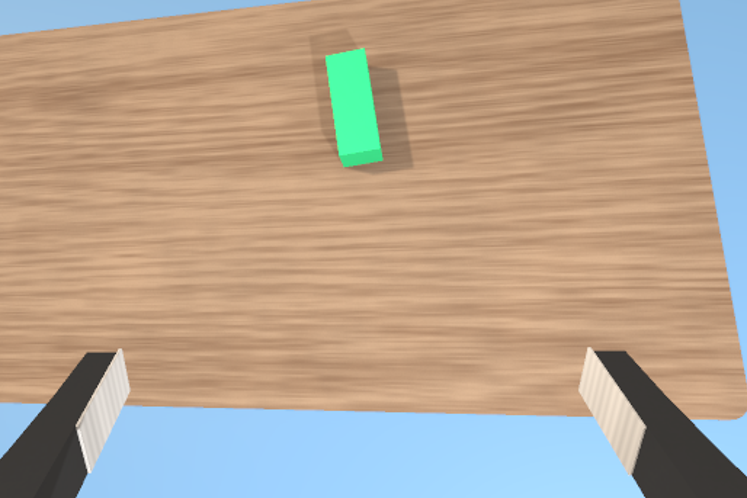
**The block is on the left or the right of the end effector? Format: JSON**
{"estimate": "right"}

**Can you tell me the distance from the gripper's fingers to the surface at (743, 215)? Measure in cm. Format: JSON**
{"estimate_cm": 33.0}

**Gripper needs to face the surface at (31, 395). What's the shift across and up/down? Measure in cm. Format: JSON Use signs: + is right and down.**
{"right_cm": -21.8, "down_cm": 19.2}

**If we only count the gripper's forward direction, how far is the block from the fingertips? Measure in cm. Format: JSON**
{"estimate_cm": 26.7}

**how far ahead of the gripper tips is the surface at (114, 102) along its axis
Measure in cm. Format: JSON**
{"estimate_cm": 33.1}

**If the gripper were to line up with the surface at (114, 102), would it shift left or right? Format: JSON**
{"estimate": "left"}

